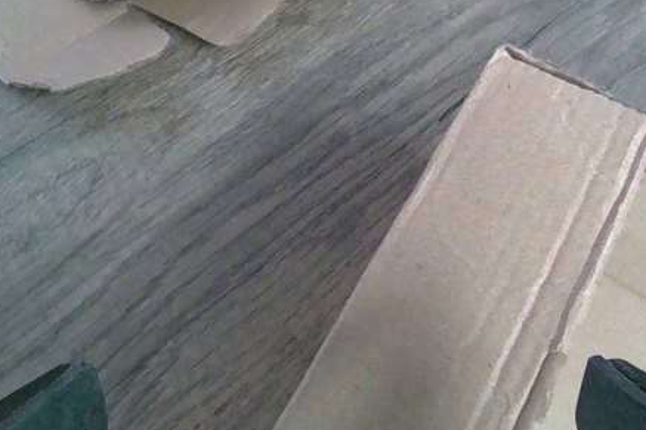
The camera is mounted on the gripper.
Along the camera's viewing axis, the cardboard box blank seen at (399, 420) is 0.121 meters out.
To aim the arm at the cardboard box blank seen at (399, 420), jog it 0.012 meters to the right and 0.024 meters down.
